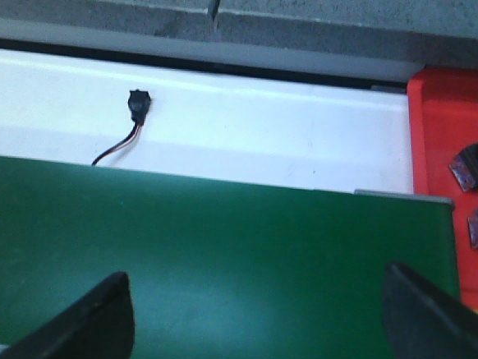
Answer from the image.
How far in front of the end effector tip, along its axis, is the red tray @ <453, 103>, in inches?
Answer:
13.7 in.
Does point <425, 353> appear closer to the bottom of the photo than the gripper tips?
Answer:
Yes.
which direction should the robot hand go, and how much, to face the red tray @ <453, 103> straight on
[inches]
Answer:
8.3 in right and 0.1 in up.
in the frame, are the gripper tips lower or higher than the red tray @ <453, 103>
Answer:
Lower.
